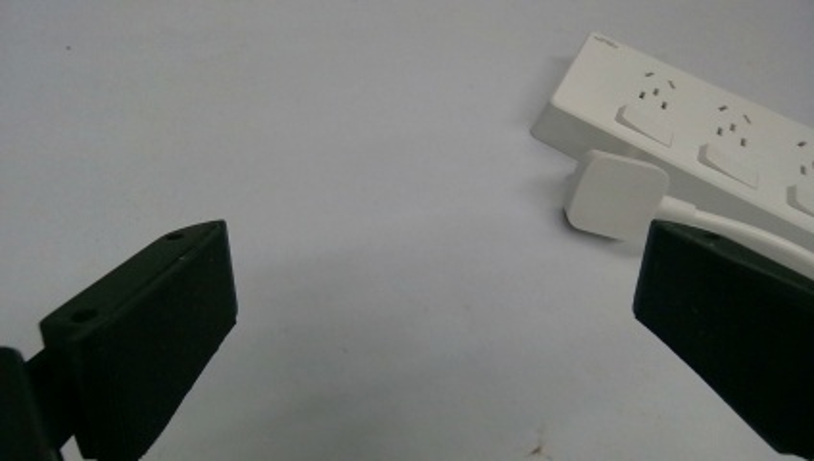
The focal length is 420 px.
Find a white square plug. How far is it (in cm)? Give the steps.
Pixel: (617, 193)
Edges: (571, 186), (656, 207)
Apparent span = sqrt((656 - 571)^2 + (207 - 186)^2) = 88 px
Physical span ≈ 3.8 cm
Distance = focal length * physical span / apparent span = 420 * 3.8 / 88 = 18.1 cm
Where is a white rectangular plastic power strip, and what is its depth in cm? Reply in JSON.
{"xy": [694, 125], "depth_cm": 22.0}
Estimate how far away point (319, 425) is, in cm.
13.9
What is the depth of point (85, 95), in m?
0.20
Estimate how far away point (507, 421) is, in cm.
14.9
